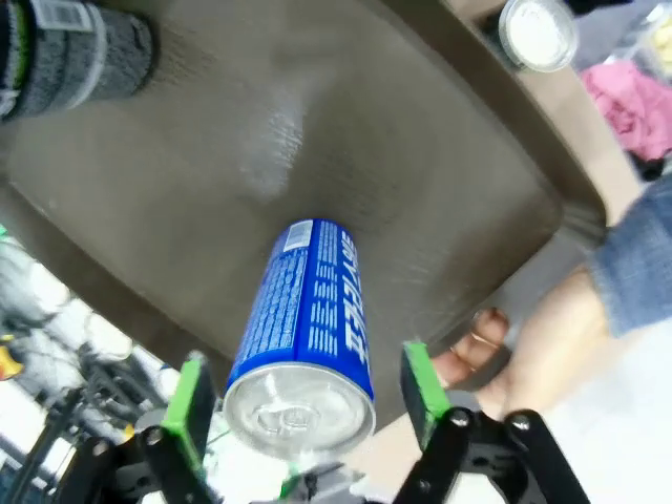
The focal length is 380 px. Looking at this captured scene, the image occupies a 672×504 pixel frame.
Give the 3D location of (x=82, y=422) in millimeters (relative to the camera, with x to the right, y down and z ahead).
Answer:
(-649, 413, 762)

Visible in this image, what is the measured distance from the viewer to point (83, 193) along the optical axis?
0.221m

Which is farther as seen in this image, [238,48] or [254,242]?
[254,242]

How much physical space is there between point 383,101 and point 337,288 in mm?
114

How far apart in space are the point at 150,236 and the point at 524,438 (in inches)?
9.51

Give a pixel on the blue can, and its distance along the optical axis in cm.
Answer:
(311,316), 12.7 cm

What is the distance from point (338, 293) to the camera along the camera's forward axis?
0.490 ft

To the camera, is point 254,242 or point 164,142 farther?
point 254,242

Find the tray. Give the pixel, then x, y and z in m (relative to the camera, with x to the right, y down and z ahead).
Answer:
[315, 135], at (-0.012, -0.071, 0.210)

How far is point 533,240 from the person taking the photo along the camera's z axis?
24.2 centimetres

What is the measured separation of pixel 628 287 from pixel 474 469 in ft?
0.527

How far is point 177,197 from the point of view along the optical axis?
0.226 metres

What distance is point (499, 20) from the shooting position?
0.194 metres

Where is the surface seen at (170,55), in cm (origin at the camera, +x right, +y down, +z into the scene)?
(-9.5, -11.8, 18.3)

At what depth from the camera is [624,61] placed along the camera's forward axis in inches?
36.15

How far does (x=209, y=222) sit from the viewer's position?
23.5 centimetres

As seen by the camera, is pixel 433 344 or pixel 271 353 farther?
pixel 433 344

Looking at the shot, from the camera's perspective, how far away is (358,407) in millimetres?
107

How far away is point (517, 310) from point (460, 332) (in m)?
0.045
